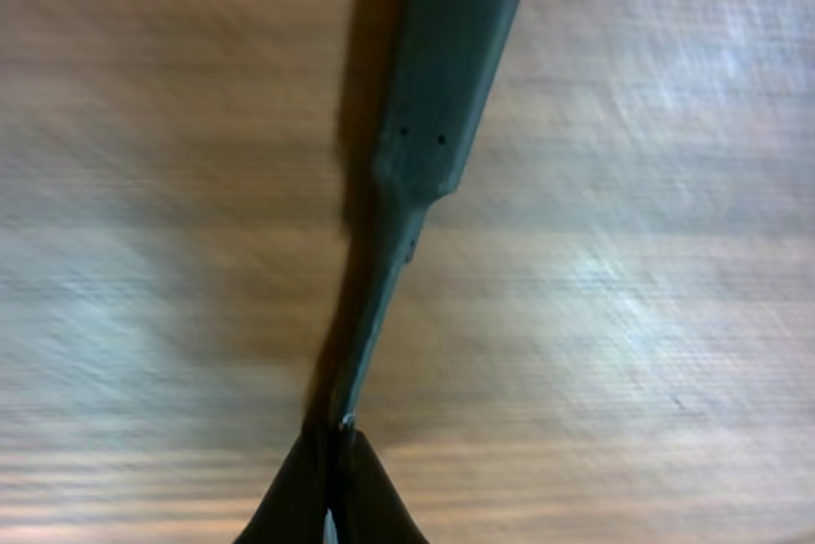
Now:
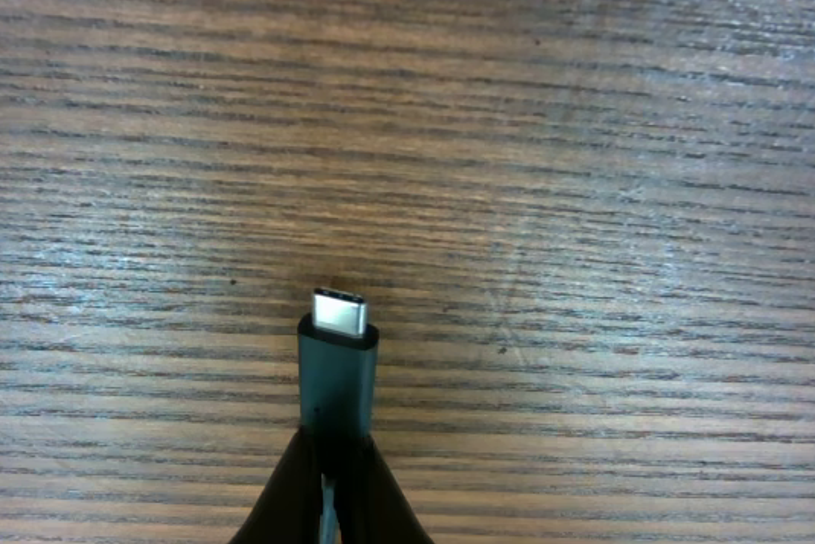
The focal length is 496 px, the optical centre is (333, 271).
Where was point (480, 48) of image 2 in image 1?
out of view
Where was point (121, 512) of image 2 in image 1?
out of view
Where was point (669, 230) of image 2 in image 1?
out of view
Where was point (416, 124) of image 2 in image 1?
out of view
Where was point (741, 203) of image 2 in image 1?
out of view
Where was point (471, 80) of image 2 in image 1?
out of view
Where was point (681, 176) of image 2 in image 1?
out of view
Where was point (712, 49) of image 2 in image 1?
out of view
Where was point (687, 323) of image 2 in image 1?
out of view
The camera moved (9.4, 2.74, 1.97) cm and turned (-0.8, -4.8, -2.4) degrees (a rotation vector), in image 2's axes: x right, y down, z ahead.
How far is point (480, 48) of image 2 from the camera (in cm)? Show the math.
In image 1: out of view, so can't triangulate
Depth by eye: about 5.8 cm
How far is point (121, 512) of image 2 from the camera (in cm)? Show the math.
In image 1: out of view, so can't triangulate
Depth by eye: about 10.8 cm
